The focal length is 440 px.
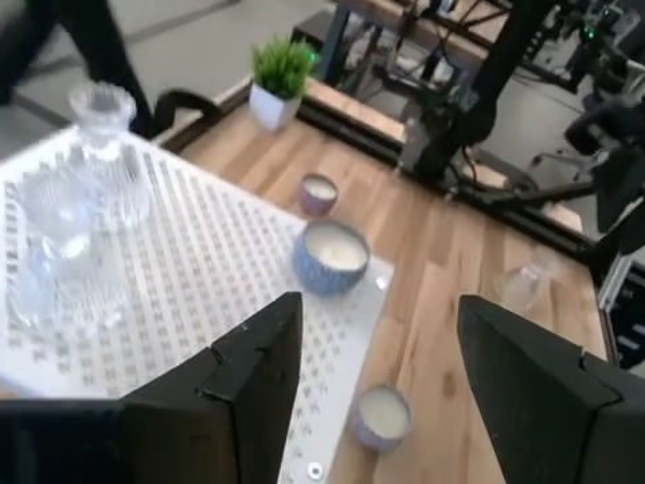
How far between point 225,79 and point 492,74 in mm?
2172

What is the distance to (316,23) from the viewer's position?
228.2cm

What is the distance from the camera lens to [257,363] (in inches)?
2.77

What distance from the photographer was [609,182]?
1.320ft

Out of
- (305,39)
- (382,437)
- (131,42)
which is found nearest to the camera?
(382,437)

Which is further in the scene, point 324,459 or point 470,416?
point 470,416

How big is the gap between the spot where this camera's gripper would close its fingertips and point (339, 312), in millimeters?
244

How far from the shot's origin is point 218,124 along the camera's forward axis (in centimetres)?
74.5

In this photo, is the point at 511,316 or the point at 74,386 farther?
the point at 74,386

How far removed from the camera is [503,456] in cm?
8.2

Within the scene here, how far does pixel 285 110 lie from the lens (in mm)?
751

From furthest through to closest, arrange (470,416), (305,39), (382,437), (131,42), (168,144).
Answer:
(131,42), (305,39), (168,144), (470,416), (382,437)

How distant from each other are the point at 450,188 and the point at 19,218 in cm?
68.4

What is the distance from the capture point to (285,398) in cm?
8.9

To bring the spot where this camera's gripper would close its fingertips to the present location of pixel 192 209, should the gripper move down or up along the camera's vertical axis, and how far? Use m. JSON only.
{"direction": "up", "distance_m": 0.048}

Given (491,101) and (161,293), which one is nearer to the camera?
(161,293)

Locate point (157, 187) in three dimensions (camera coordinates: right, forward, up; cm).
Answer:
(-14.1, 38.1, 4.7)

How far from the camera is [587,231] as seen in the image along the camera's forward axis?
2.869ft

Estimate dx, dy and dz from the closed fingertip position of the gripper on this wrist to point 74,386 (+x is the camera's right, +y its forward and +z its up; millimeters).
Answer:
(-156, 144, -62)

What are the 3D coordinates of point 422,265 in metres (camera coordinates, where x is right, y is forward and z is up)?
(0.154, 0.664, -0.036)

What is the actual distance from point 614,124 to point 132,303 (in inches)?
17.20

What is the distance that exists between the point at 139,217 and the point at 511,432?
0.333 metres

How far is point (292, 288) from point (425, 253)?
1.265 feet

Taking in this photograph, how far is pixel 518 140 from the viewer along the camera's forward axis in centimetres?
312.4

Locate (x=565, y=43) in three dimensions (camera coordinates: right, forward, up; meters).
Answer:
(1.050, 1.828, 0.858)

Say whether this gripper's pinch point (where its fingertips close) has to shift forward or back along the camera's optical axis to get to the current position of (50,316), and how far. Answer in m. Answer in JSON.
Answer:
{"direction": "forward", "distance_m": 0.156}

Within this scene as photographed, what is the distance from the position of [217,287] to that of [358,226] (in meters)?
0.378
